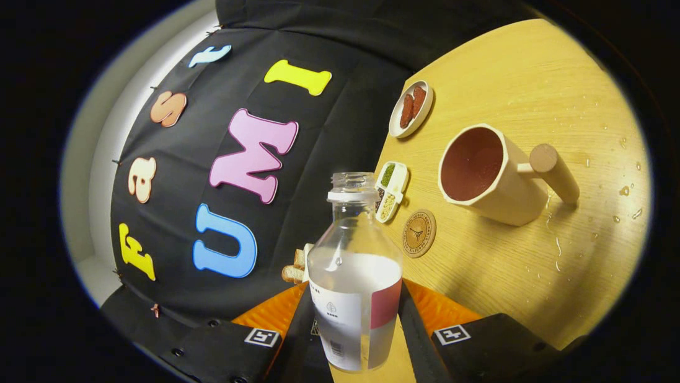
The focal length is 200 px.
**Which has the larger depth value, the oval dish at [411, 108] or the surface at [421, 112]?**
oval dish at [411, 108]

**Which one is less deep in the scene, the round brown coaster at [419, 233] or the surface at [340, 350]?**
surface at [340, 350]

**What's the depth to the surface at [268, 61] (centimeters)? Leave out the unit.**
76.3

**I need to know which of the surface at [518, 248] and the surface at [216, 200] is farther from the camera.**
surface at [216, 200]

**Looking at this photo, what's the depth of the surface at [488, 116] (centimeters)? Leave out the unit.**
28.2

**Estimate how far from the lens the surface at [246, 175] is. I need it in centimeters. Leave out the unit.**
72.9

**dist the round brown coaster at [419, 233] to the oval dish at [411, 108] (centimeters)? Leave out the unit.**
46.8

